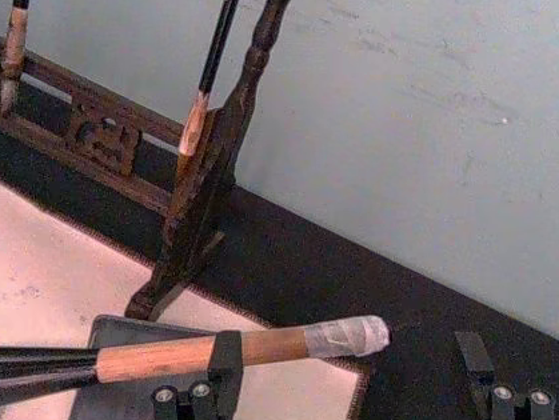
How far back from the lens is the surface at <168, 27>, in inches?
18.2 in.
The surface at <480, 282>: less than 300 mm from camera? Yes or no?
No.
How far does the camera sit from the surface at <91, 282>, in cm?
33.2 cm.
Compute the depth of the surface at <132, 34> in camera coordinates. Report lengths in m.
0.477 m.
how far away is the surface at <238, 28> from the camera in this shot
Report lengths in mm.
441 mm.
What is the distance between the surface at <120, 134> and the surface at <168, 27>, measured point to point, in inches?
7.2 in.
